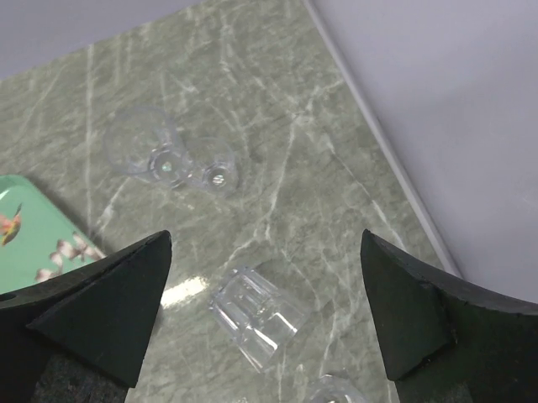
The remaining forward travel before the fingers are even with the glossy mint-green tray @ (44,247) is 0.143 metres.
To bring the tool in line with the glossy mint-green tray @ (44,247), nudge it left.
